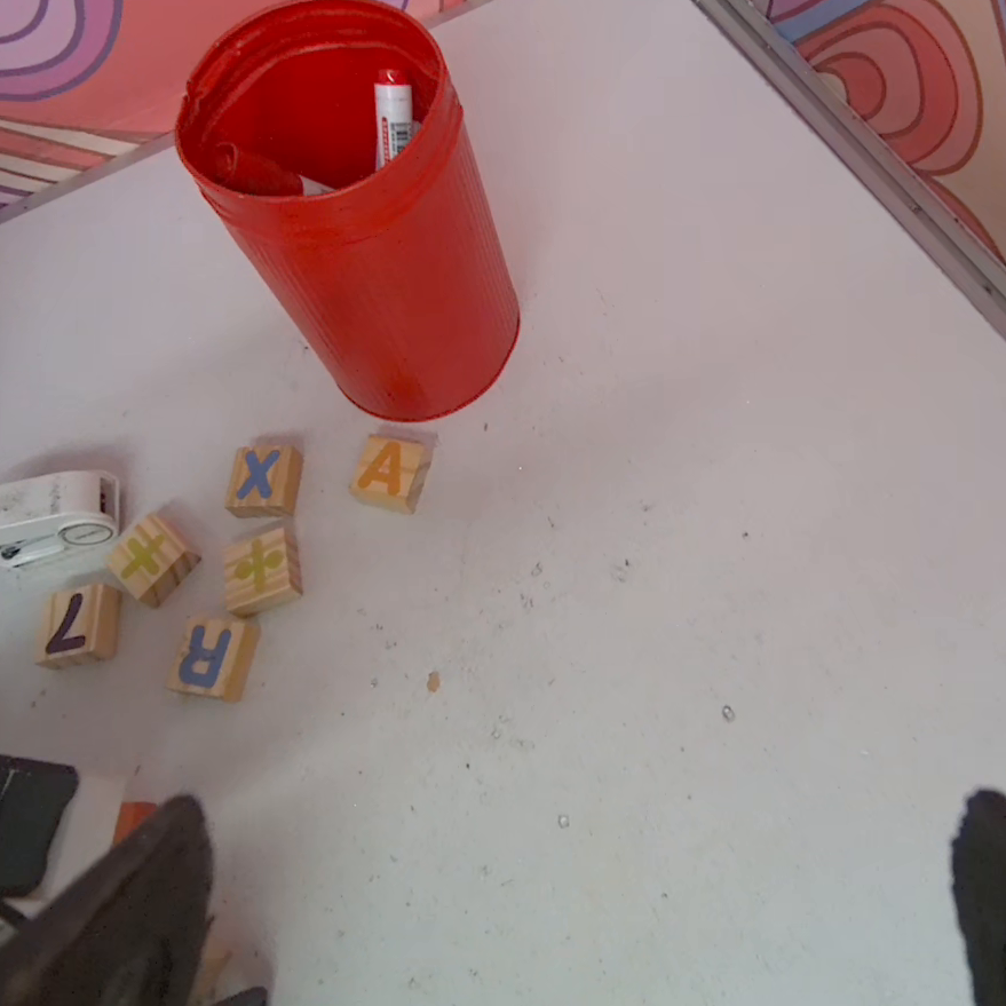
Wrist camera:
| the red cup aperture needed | 0.098m |
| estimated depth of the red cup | 0.302m |
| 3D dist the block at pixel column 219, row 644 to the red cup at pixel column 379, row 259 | 0.180m |
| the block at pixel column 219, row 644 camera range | 0.344m |
